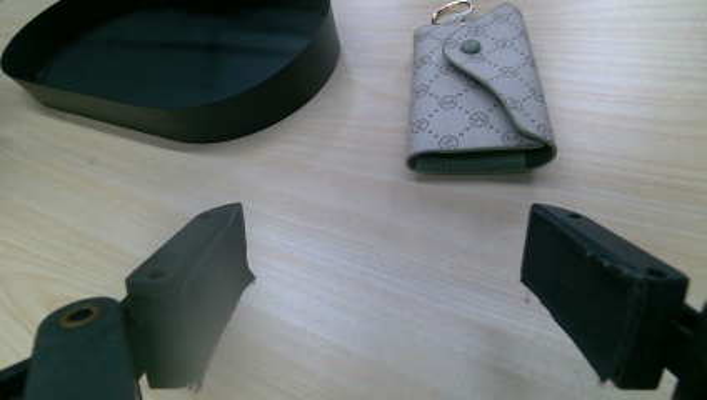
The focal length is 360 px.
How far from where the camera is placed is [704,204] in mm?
146

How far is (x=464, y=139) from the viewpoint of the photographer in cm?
16.4

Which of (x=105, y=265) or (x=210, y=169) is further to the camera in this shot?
(x=210, y=169)

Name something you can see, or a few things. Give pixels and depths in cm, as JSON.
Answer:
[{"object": "oval tray", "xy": [209, 117], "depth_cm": 20.7}, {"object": "key pouch", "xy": [476, 92], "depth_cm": 17.4}]

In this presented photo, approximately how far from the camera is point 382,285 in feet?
0.501

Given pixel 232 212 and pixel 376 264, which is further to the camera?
pixel 376 264

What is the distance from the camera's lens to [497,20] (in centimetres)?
19.8

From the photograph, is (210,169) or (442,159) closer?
(442,159)

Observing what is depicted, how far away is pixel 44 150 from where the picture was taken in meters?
0.253

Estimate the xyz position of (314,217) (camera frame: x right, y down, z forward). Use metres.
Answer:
(-0.019, 0.009, 0.179)

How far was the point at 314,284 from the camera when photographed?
0.523ft

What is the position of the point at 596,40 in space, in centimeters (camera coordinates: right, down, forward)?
(14.4, -9.4, 21.2)

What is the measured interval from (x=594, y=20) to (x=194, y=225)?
0.852 ft

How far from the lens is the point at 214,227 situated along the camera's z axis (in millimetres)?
82

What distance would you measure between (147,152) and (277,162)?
0.307 ft

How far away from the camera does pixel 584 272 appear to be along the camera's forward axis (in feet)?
0.250

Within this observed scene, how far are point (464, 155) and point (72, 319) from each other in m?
0.154

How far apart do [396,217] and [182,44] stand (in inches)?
9.81
